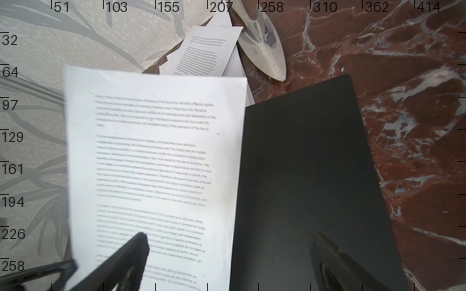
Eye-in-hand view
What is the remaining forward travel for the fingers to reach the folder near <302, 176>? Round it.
approx. 0.11 m
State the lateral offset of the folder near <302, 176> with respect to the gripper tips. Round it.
0.10 m right
